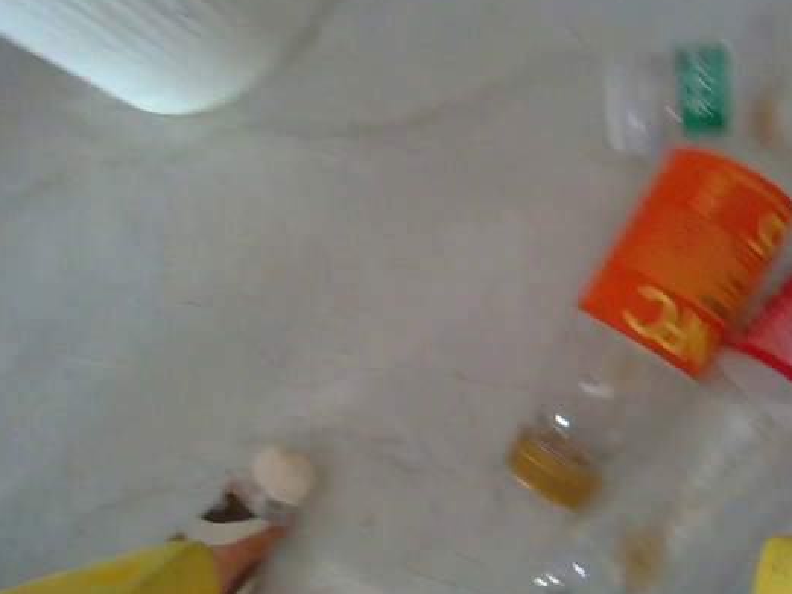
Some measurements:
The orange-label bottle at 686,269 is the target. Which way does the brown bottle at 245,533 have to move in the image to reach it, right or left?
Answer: right
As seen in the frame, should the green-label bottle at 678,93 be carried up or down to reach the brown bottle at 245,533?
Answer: down
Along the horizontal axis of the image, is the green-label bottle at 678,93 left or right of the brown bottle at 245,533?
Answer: right
